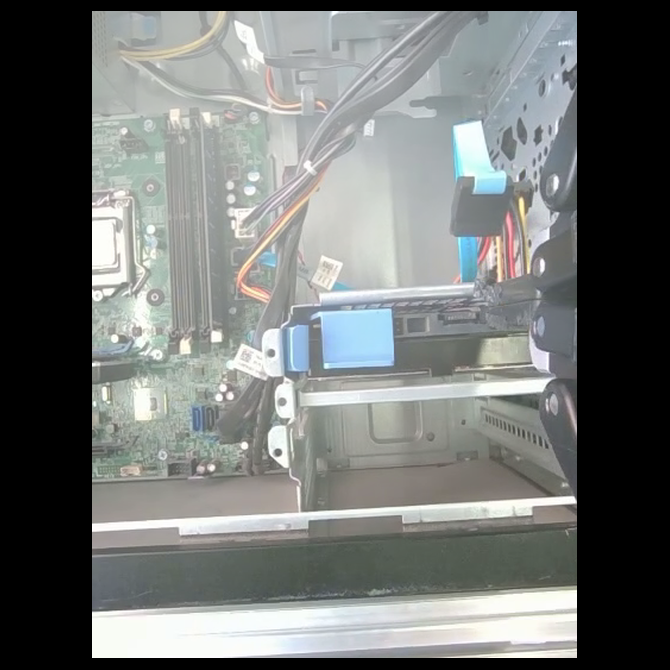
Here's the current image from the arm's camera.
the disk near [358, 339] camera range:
17.2 cm
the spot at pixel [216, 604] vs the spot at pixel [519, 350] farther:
The spot at pixel [519, 350]
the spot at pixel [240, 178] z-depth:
31.5 cm
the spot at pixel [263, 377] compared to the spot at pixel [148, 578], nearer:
The spot at pixel [148, 578]
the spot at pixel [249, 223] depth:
28.3 cm
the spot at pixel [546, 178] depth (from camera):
11.3 cm
